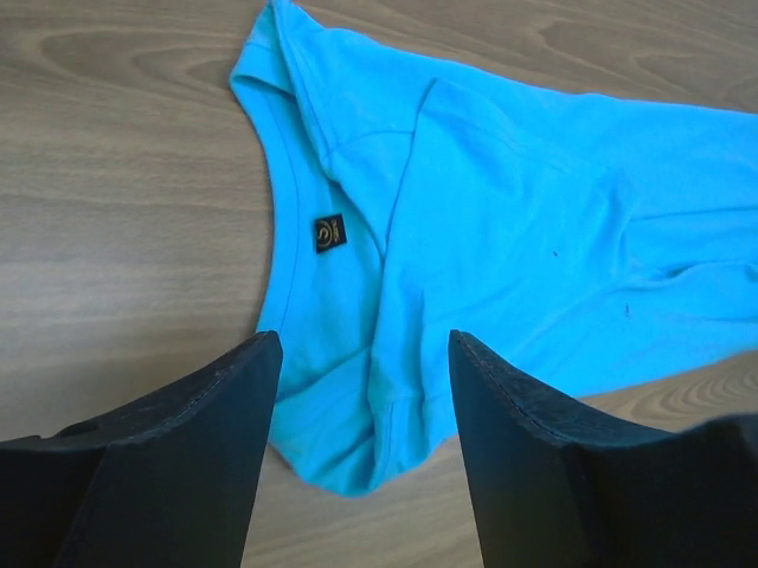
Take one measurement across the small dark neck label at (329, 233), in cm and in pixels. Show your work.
True size ~ 1.6 cm
Edge pixels: (326, 216), (332, 248)
Size in pixels = sqrt((332 - 326)**2 + (248 - 216)**2) = 33 px
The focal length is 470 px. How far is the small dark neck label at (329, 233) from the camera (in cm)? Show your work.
Distance from the camera = focal length * true size / size in pixels = 470 * 1.6 / 33 = 22.8 cm
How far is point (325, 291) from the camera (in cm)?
23.5
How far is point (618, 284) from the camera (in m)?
0.321
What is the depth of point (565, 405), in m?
0.085
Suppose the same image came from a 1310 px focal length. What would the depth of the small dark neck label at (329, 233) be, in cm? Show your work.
Distance from the camera = focal length * true size / size in pixels = 1310 * 1.6 / 33 = 63.5 cm
